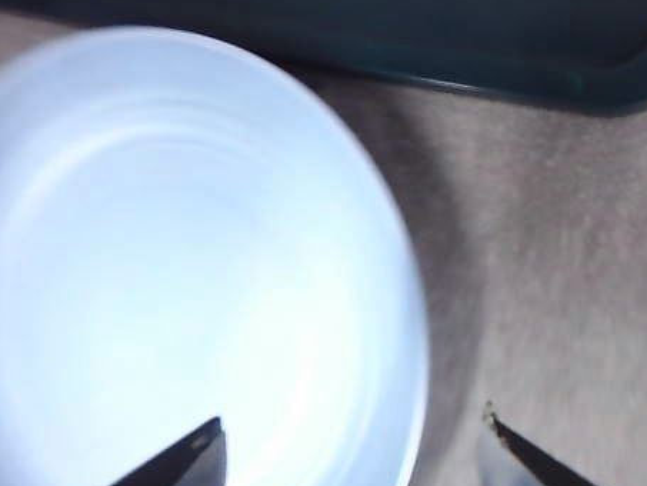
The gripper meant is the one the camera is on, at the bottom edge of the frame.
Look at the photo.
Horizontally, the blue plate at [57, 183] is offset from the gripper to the left.
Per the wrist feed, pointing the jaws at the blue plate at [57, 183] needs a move up.
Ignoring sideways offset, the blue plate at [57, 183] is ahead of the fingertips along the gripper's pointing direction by 12.5 cm.
